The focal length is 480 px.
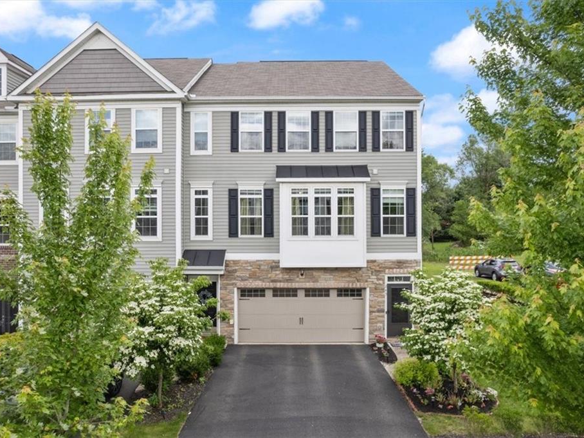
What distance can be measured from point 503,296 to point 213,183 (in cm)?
1397

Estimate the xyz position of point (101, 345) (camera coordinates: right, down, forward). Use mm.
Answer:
(-2448, 1632, 6072)

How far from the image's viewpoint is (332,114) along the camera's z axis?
1878cm

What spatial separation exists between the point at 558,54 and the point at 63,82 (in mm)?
16911

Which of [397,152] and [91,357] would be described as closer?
[91,357]

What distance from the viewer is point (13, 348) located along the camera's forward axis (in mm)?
6084

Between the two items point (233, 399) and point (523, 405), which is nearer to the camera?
point (523, 405)

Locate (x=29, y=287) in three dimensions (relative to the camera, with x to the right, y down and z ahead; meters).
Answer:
(-3.48, 0.91, 6.23)

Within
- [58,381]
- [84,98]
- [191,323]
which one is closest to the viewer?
[58,381]

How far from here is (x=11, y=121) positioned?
19195 mm

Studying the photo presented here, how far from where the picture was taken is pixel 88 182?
6272 millimetres

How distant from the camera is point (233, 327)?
18.7 m

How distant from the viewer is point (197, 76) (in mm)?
20101

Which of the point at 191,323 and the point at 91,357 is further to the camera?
the point at 191,323

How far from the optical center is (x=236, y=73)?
21.4 m

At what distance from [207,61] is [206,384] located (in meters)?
15.1

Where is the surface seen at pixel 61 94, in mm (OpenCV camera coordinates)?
(-8765, -4744, 17877)

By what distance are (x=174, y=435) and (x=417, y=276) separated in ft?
24.5

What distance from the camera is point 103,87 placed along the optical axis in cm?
1804

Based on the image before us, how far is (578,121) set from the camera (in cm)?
667

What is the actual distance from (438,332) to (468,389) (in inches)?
84.2

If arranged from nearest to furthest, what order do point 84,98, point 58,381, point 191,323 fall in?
point 58,381, point 191,323, point 84,98

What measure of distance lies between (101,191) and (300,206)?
12366 mm
